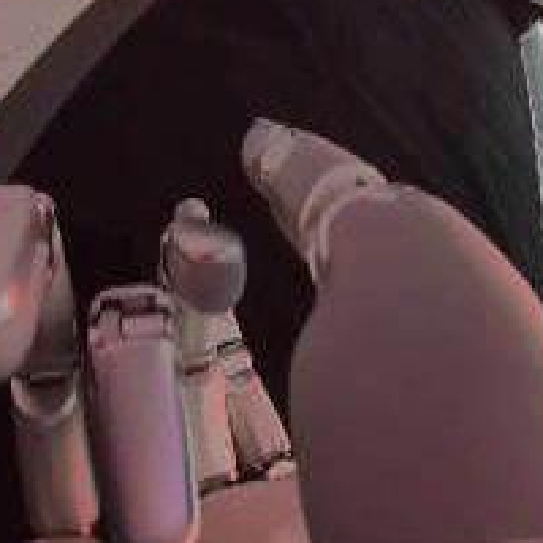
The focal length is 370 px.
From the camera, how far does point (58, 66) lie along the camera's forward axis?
25.2 cm

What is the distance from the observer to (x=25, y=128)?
0.251 meters

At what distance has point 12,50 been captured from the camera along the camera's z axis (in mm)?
170

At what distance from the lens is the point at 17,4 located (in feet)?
0.495
